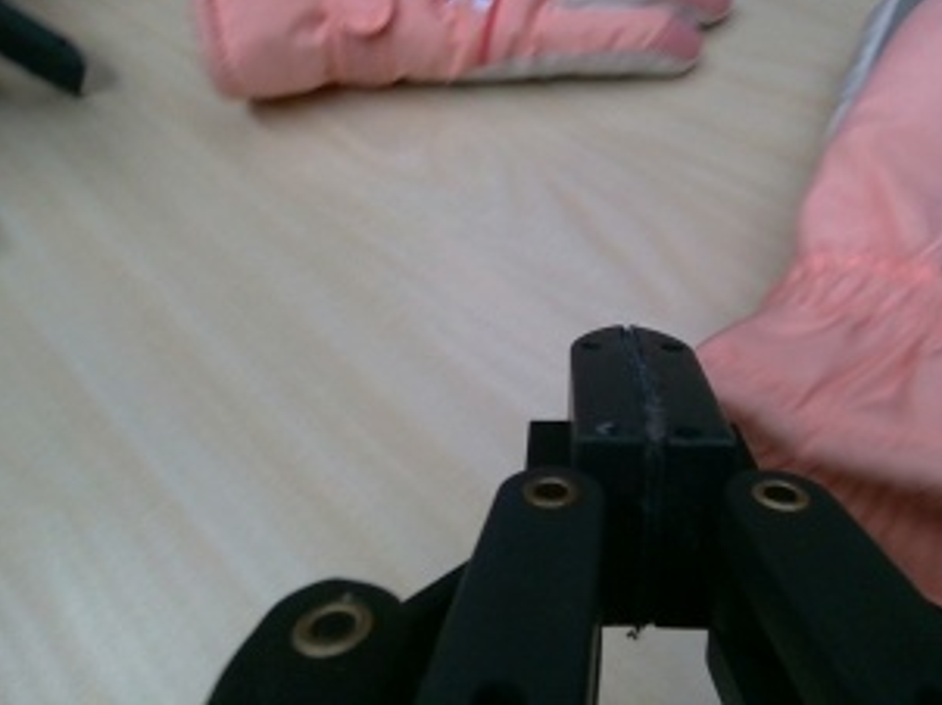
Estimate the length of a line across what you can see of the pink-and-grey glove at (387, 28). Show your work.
Actual size: about 18.3 cm
Edges: (201, 28), (703, 28)
Apparent size = 703 - 201 = 502 px
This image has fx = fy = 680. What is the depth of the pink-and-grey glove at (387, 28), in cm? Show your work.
Depth = focal length * actual size / apparent size = 680 * 18.3 / 502 = 24.8 cm
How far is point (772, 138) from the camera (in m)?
0.245
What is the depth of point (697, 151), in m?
0.244
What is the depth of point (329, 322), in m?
0.211
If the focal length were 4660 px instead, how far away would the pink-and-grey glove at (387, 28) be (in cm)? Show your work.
Depth = focal length * actual size / apparent size = 4660 * 18.3 / 502 = 169.9 cm
